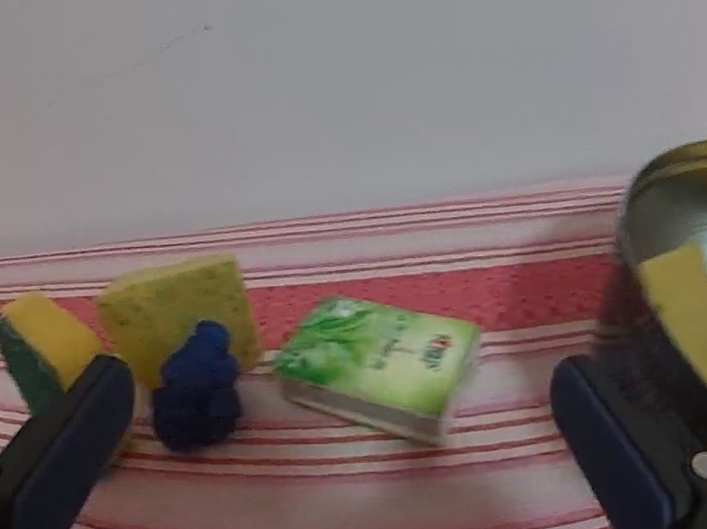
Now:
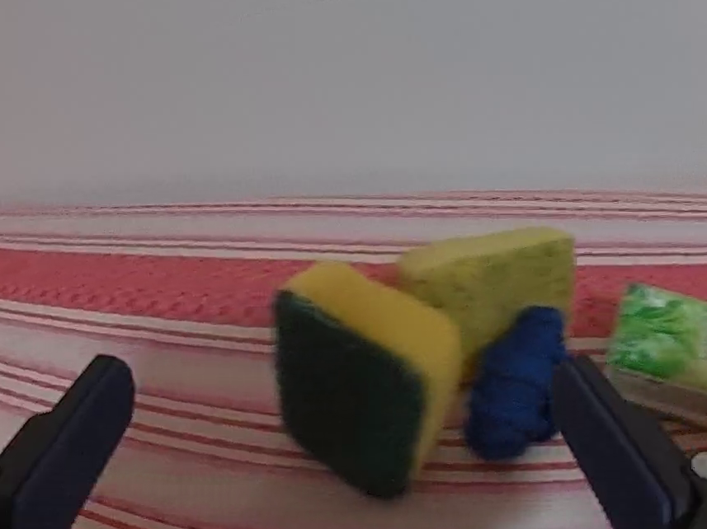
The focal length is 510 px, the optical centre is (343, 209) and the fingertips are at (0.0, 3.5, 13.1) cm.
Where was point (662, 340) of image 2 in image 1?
[330, 349]
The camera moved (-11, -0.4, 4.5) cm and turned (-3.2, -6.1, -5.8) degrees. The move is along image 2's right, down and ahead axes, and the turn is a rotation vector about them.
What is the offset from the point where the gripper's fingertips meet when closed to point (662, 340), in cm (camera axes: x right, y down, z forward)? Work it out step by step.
Match in image 1: (330, 349)
Lens distortion: too large to triangulate
Depth by eye ≈ 16.1 cm
Right of the camera ≈ 12.1 cm
Down from the camera ≈ 5.0 cm
From the fingertips = (right, down, depth) − fingertips = (12.1, 5.0, 16.1) − (0.0, 3.5, 13.1) = (12.1, 1.5, 3.0) cm
Between the fingers? no
